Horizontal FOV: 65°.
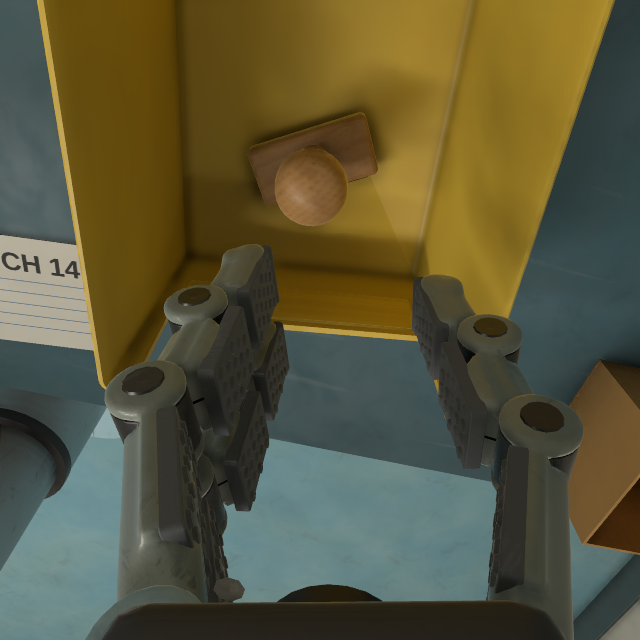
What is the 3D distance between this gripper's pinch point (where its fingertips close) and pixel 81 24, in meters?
0.12

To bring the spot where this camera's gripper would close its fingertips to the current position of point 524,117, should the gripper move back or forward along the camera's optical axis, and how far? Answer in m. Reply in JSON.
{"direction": "forward", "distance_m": 0.026}

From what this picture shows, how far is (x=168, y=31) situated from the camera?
0.744 feet

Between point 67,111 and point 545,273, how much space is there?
0.27 m

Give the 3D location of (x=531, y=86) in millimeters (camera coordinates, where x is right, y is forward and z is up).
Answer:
(71, 168, 78)

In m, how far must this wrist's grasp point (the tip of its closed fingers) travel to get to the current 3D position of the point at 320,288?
0.14

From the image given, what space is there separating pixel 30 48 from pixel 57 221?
90 mm

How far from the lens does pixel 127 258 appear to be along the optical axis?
204 mm

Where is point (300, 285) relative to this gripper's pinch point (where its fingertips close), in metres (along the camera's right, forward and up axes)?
(-0.019, 0.136, 0.020)

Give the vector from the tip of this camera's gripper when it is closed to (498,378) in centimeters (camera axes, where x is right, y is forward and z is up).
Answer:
(3.1, -3.8, -1.2)

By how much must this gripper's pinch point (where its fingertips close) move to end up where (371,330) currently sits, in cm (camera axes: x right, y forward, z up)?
(1.8, 10.3, -0.5)

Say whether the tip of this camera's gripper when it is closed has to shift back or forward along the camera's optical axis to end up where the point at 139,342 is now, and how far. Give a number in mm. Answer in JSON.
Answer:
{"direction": "forward", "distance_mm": 77}

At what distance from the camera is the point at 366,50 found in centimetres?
24.2

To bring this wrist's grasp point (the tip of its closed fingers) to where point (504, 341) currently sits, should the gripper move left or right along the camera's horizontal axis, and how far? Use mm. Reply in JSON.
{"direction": "right", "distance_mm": 35}

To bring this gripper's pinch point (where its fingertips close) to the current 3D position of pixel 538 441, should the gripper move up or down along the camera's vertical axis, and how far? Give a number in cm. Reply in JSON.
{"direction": "down", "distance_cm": 2.2}

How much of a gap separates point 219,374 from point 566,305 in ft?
0.92

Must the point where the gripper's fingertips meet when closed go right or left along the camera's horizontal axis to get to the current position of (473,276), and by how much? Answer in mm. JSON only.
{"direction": "right", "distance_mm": 56}

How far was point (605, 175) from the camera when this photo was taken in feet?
0.90

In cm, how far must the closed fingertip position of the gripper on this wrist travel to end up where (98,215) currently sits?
9.6

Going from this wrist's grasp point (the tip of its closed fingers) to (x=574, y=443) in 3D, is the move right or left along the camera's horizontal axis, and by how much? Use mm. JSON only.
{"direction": "right", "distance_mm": 38}
